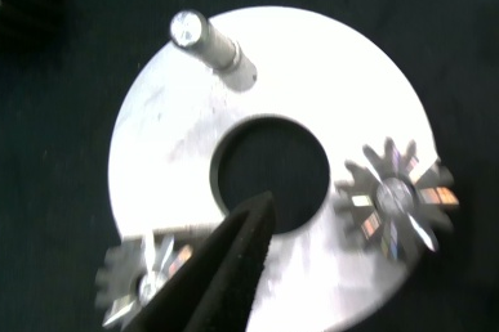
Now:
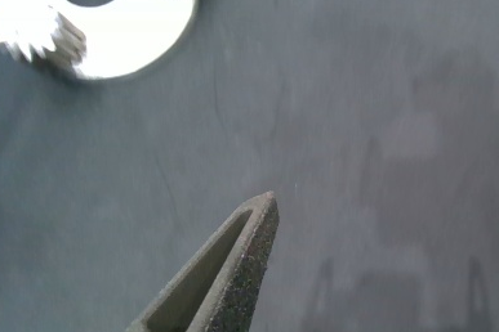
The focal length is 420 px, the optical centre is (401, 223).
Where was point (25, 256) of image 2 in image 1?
out of view
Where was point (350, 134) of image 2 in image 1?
out of view
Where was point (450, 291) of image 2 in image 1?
out of view
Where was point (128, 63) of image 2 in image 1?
[288, 329]
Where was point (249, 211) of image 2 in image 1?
on the gripper
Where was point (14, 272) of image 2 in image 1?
out of view
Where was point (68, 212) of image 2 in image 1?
out of view
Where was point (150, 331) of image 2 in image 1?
on the gripper
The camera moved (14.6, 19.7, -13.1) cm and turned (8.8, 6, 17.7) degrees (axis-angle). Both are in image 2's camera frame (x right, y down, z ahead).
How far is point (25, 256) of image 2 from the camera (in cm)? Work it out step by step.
In image 1: out of view, so can't triangulate
Depth ≈ 28.2 cm
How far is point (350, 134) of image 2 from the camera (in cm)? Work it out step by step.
In image 1: out of view, so can't triangulate
Depth ≈ 30.2 cm
